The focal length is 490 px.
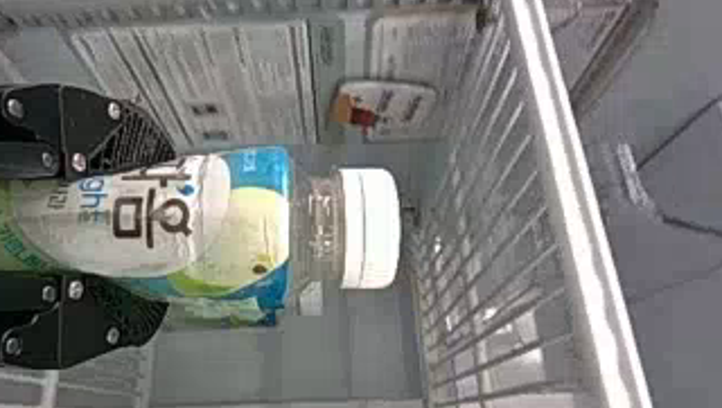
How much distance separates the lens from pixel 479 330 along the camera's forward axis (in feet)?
1.034

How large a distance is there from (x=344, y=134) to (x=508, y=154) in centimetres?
16.2

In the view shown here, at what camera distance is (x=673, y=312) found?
1.404 feet

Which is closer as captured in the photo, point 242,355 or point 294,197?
point 294,197

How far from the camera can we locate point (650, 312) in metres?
0.456

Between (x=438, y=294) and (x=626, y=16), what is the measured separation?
24.7 centimetres

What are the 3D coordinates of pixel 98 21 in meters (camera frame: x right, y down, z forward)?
(-0.149, -0.104, 0.270)

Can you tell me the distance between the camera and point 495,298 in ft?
0.943

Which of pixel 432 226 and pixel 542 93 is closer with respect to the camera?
pixel 542 93

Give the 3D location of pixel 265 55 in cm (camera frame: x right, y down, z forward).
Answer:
(-6.0, -9.3, 30.5)

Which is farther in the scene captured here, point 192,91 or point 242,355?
point 242,355

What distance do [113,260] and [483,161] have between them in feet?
0.712

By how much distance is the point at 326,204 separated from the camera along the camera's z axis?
0.160 m

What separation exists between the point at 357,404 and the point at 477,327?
0.199m

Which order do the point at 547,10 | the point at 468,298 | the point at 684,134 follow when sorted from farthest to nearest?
the point at 684,134 → the point at 468,298 → the point at 547,10

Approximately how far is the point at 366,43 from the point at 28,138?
0.214 meters

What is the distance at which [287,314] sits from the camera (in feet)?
1.688

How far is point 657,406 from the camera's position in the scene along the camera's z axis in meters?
0.444

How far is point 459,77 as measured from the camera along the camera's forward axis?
338mm

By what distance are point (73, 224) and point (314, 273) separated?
0.247ft

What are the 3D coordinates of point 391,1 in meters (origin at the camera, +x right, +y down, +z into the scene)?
(0.016, -0.111, 0.273)

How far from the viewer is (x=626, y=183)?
0.637 feet

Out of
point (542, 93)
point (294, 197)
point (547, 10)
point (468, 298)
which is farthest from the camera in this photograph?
point (468, 298)
